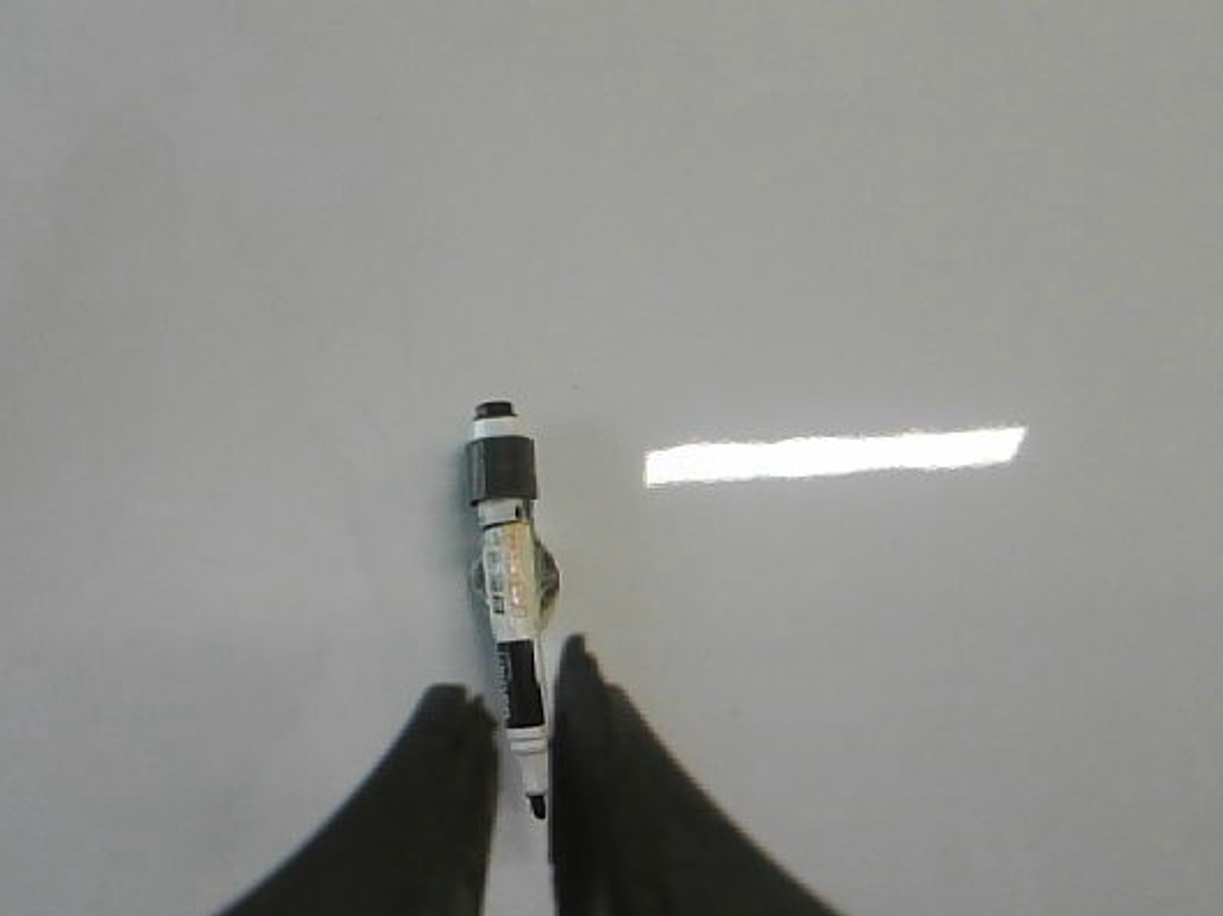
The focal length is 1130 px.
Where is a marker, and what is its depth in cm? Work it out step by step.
Position in the image: (516, 577)
Edge pixels: (505, 400), (531, 806)
Span in the image = sqrt((531 - 505)^2 + (806 - 400)^2) = 407 px
True span: about 13.6 cm
Distance from the camera = focal length * true span / span in the image = 1130 * 13.6 / 407 = 37.8 cm
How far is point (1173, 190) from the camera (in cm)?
39.5
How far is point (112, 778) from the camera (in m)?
0.40
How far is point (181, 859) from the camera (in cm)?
39.9
